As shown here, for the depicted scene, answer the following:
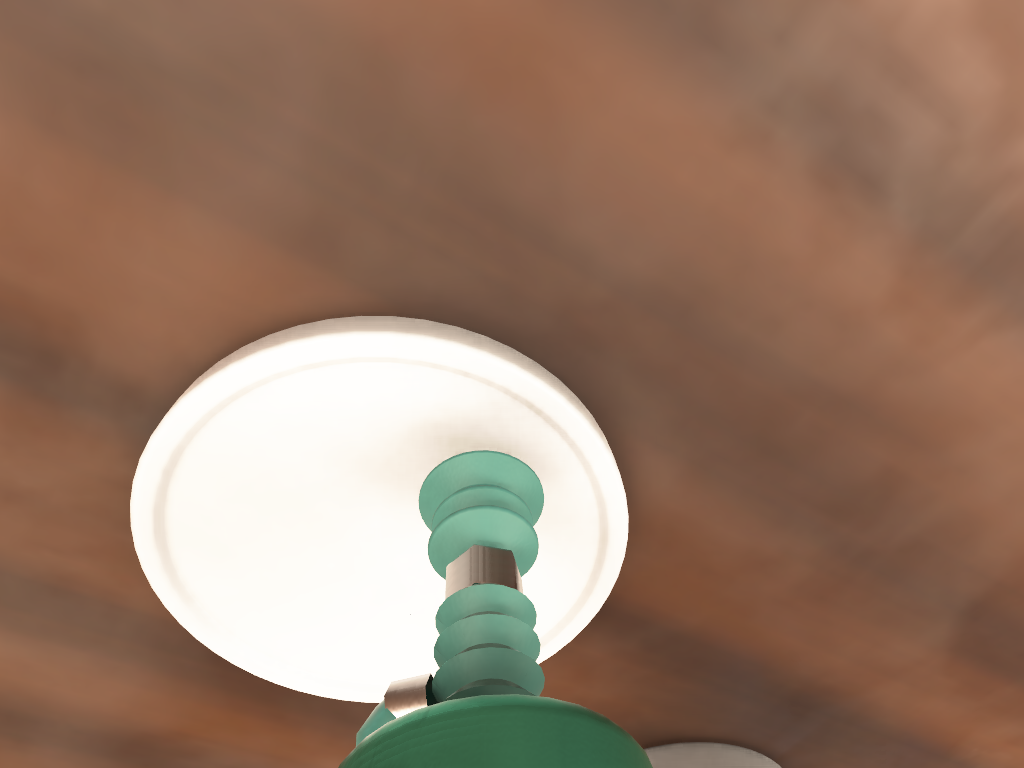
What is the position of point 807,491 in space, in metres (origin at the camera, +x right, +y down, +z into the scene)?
(0.075, 0.027, 0.156)

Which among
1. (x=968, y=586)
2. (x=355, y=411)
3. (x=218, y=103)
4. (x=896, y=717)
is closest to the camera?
(x=218, y=103)

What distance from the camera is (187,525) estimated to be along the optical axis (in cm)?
13.9

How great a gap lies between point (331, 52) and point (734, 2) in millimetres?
67

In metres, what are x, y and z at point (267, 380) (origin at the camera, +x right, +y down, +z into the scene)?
(-0.048, -0.001, 0.121)

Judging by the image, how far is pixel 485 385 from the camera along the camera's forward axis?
126 millimetres

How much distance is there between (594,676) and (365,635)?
0.072 metres

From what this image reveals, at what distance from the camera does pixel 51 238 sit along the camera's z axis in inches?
4.45

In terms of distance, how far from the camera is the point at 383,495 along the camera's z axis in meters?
0.138

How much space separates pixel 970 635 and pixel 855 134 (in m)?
0.164

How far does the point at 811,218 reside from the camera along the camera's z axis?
0.397ft

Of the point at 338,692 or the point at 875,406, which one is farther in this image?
the point at 338,692

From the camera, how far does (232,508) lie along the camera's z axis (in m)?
0.137

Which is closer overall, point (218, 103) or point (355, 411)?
point (218, 103)

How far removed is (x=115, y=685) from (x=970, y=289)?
23.9 centimetres

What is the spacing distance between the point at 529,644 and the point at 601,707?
12.5 centimetres

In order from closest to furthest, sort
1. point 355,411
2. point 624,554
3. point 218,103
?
point 218,103 < point 355,411 < point 624,554

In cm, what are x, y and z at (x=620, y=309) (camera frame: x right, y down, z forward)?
(2.3, -1.6, 12.8)

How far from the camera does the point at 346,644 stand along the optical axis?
161mm

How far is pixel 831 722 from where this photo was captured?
20.7cm

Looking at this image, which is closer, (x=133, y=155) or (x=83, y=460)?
(x=133, y=155)

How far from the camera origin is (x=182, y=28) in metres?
0.099

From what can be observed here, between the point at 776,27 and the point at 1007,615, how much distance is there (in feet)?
0.611
